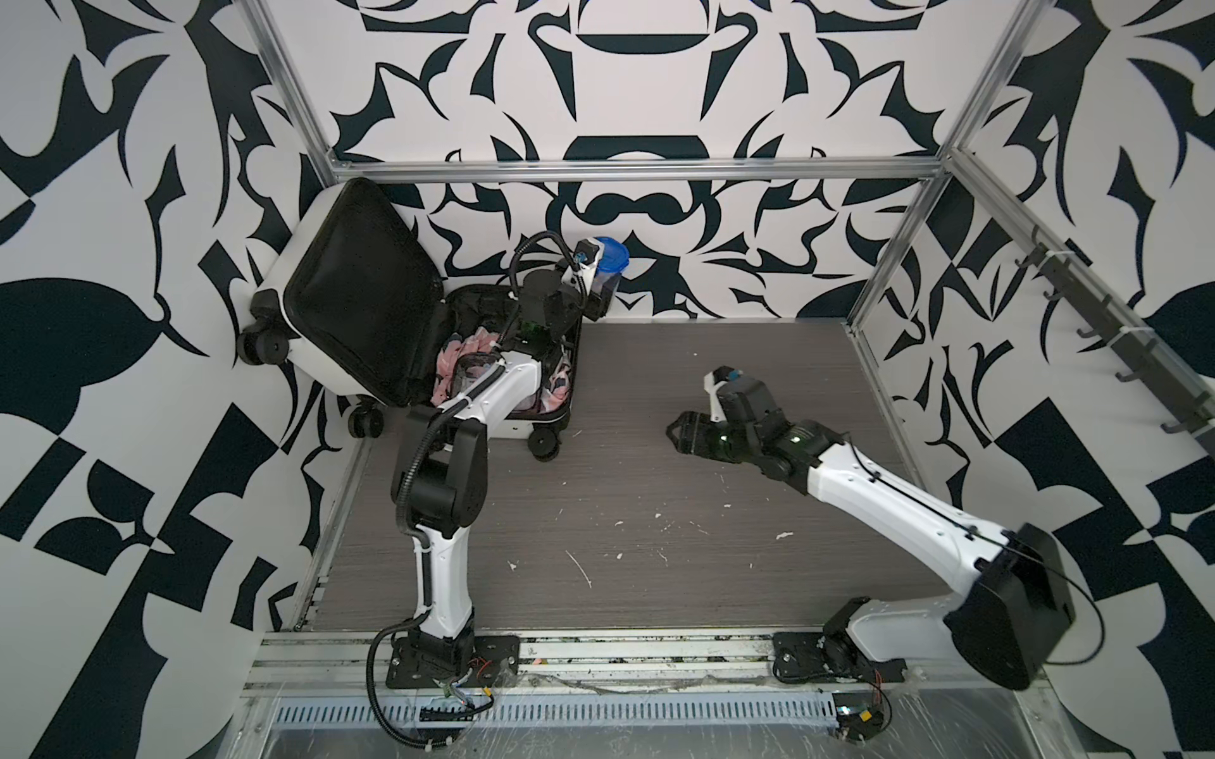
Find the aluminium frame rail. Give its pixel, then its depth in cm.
(914, 167), 97.0 cm
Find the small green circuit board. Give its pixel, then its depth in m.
(859, 715), 0.713 m
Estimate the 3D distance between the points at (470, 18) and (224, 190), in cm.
46.6
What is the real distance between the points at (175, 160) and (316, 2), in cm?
35.1
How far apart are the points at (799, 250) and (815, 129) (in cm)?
28.0
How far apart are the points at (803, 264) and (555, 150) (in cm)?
64.1
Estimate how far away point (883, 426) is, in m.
1.084
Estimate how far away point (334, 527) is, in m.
0.944
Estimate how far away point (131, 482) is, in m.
0.569
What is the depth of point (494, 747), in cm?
68.5
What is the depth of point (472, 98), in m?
0.867
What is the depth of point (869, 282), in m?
1.195
